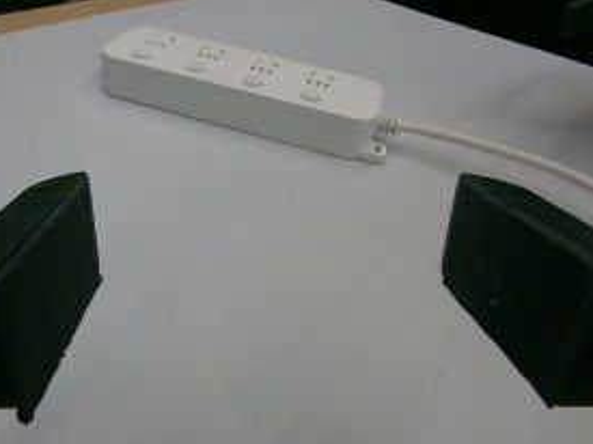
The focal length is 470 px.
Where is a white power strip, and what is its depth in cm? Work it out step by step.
Pixel: (307, 106)
Edge pixels: (104, 51), (375, 124)
Size in pixels = √((375 - 104)² + (124 - 51)²) = 281 px
Real size ≈ 19.7 cm
Distance from the camera = focal length × real size / size in pixels = 470 × 19.7 / 281 = 33.0 cm
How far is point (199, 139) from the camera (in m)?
0.321
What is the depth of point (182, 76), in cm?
32.3
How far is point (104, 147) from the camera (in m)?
0.303
